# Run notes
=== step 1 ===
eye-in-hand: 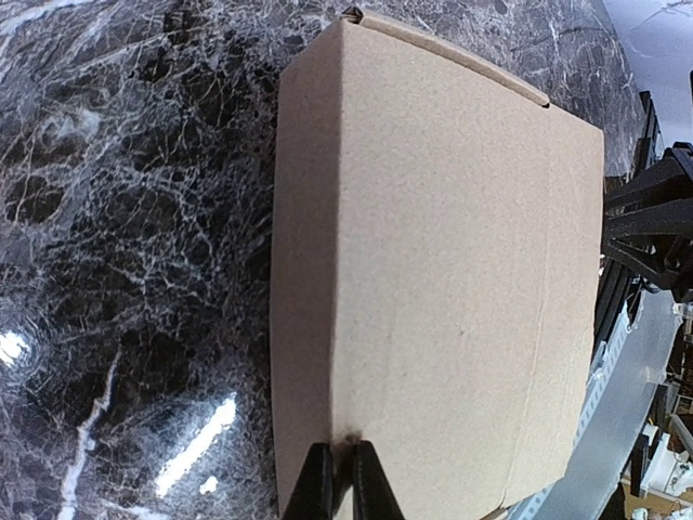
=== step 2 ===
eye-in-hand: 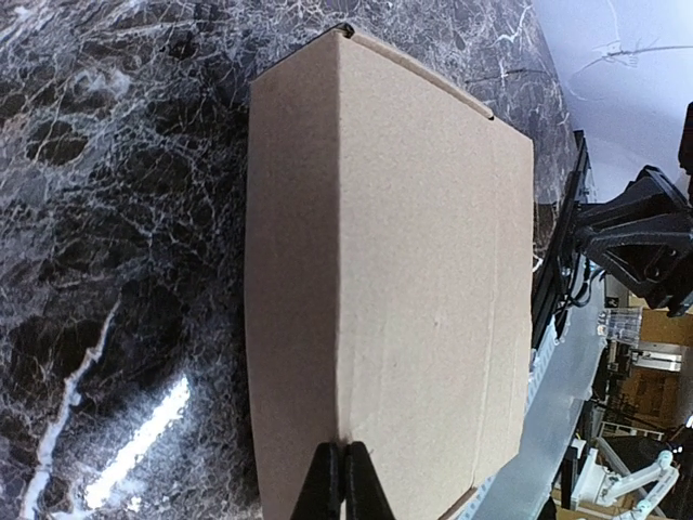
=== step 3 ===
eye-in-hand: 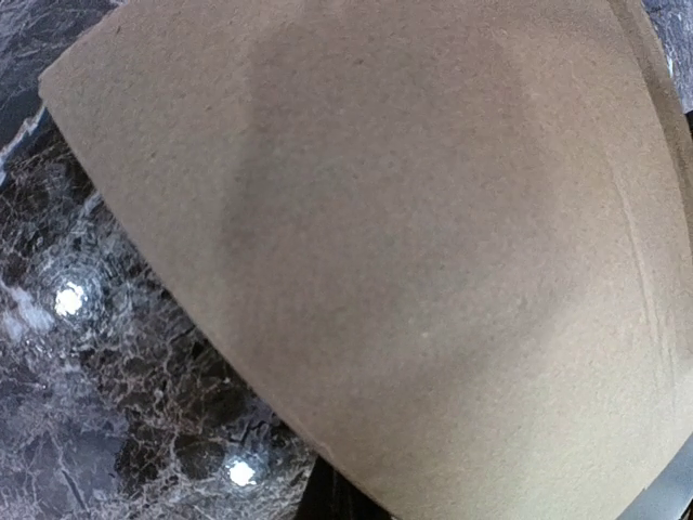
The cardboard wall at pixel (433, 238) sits 0.096 metres from the camera.
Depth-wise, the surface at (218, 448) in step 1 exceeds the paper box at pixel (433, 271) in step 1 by 0.025 metres.
